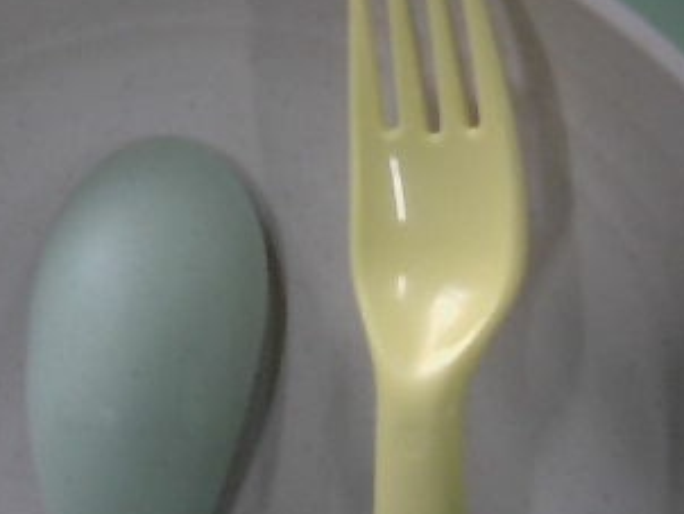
Question: What's the distance to the spot at pixel (494, 213) from the camera position? Measure in mm. No need to be exact.
Answer: about 149 mm

Question: How far would I have to move to get from the spoon at (150, 336) to the spot at pixel (12, 503) in a straight line? Measure in mm. No need to be exact.
Answer: about 43 mm

Question: How far apart, point to point, are the spot at pixel (605, 458) and the spot at pixel (275, 288)? Measure in mm. No need to be exact.
Answer: about 56 mm

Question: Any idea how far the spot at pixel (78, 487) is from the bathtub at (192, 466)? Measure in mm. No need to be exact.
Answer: I can't tell, because I don't see any bathtub.

Question: Do you have the yellow fork in sight?
Answer: yes

